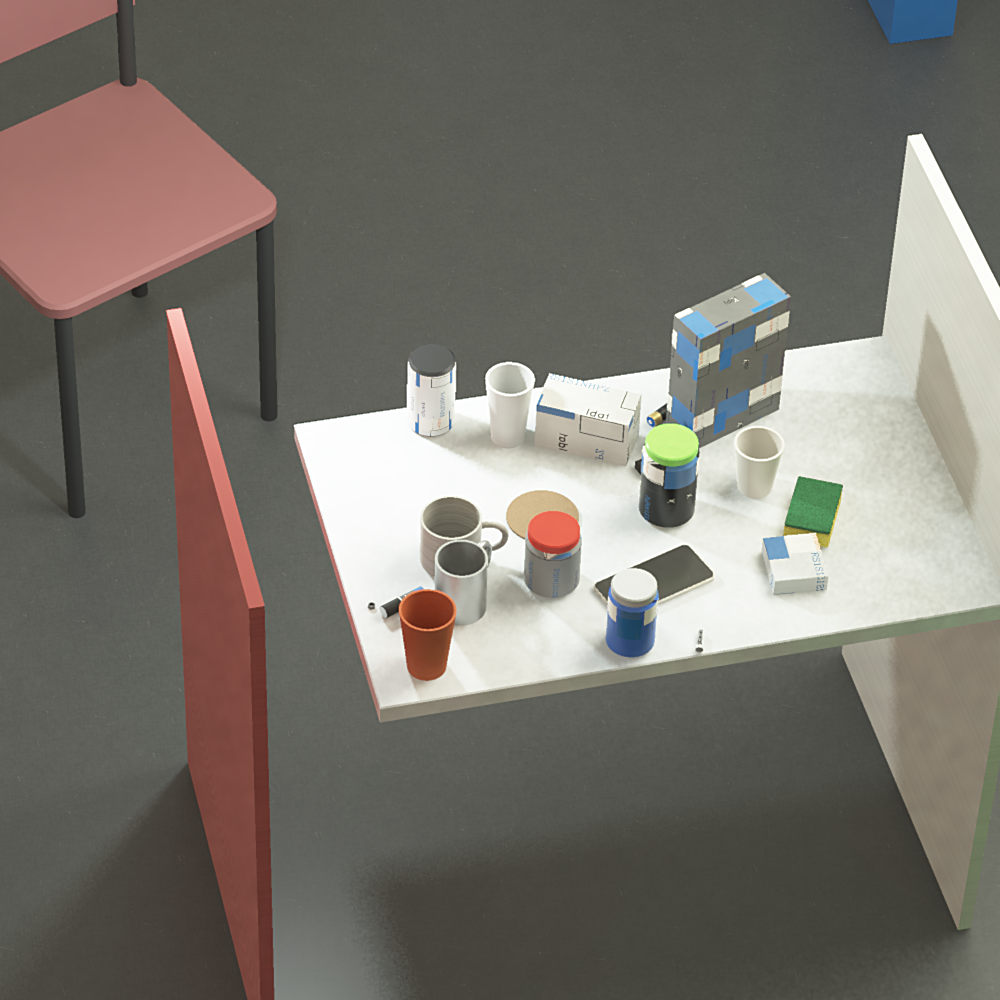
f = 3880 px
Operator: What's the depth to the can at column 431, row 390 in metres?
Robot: Close to 5.36 metres.
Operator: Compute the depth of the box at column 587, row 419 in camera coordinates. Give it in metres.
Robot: Approximately 5.35 metres.
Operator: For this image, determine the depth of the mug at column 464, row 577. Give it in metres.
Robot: Around 5.10 metres.
